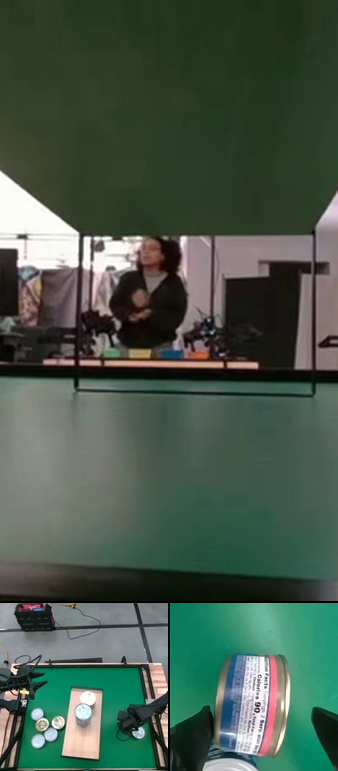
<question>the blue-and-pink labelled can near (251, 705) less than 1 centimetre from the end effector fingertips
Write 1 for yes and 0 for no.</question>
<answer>0</answer>
